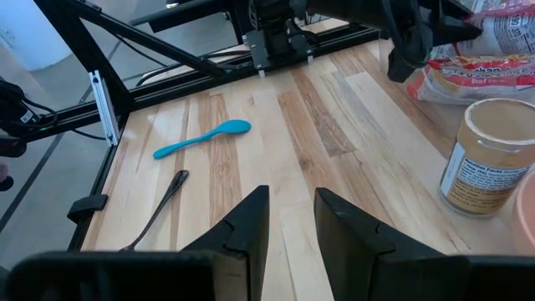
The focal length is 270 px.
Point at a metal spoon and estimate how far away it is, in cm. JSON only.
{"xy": [180, 176], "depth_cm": 41.8}
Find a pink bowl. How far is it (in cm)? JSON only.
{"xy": [522, 227], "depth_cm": 19.7}
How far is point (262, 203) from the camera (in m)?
0.09
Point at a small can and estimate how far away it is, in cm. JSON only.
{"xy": [491, 161], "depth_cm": 22.1}
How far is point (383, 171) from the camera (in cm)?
34.7
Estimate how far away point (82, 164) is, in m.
2.01
